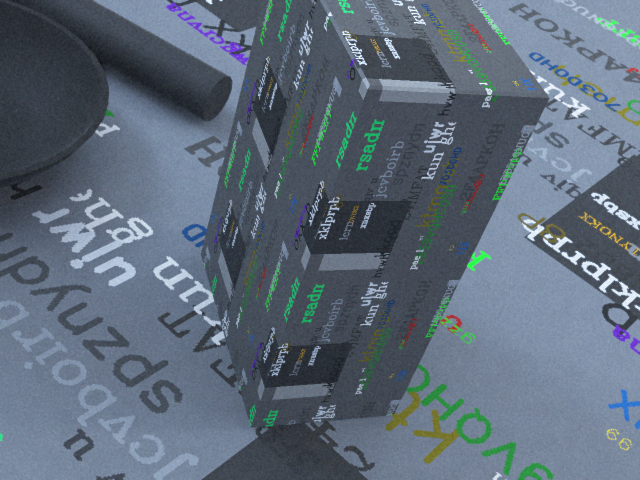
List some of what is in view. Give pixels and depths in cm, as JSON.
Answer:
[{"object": "box", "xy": [358, 195], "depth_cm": 29.1}]

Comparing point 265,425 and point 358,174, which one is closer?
point 358,174

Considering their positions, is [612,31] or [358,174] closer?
[358,174]

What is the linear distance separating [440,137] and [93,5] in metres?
0.274

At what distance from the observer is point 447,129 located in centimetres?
28.2

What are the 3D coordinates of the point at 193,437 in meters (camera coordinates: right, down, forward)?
(-0.045, 0.070, 0.351)

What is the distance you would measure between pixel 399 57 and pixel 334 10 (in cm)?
2.6

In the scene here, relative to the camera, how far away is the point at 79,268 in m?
0.397

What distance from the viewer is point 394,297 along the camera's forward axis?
1.083ft

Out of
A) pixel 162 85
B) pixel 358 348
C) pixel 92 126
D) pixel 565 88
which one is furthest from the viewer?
pixel 565 88

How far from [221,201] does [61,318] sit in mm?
76

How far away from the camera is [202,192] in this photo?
1.481 feet

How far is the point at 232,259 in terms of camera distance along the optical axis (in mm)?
378

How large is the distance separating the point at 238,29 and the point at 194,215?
168 millimetres

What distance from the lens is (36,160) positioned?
422 mm

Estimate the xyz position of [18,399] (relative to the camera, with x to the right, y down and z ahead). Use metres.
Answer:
(-0.105, 0.056, 0.344)

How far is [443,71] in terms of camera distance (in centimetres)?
27.9

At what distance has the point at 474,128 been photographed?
285 mm
